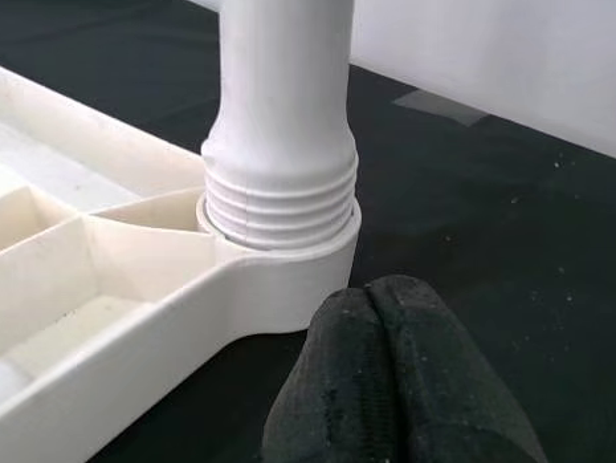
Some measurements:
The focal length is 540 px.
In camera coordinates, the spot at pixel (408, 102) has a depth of 42.4 centimeters.
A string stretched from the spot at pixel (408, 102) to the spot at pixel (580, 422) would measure 29.0 centimeters.
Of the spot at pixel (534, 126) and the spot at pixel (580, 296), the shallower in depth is the spot at pixel (580, 296).
